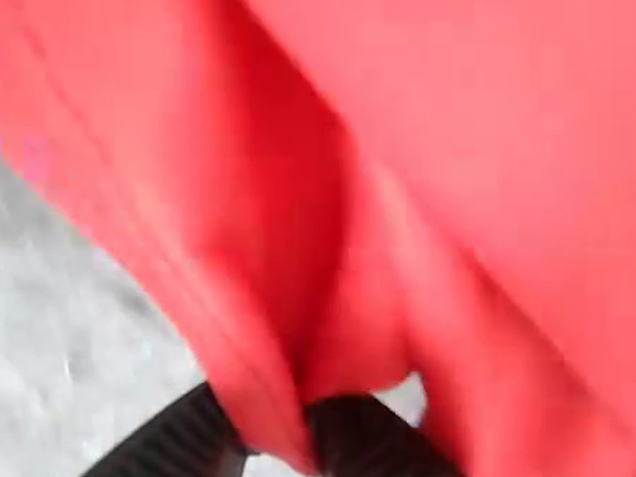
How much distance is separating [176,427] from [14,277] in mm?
62

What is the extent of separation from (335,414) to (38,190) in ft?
0.238

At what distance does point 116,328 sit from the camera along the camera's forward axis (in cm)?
14.8

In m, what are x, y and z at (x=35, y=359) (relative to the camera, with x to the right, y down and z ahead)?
(-0.069, 0.030, 0.156)

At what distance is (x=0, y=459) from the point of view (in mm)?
179

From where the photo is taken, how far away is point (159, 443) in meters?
0.100

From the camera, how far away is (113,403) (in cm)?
16.2

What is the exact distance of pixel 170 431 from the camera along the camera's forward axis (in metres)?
0.104

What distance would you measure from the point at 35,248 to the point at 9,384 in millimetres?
46

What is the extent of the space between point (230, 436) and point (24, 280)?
65 mm

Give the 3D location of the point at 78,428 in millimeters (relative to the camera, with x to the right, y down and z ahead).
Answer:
(-64, 51, 169)

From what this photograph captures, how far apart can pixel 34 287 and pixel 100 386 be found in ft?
0.103

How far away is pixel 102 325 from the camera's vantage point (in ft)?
0.486

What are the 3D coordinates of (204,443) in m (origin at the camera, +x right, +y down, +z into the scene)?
(-0.019, 0.034, 0.103)

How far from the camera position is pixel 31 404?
16.5 centimetres

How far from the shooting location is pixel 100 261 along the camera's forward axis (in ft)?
0.454

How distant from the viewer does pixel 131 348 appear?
0.497 ft
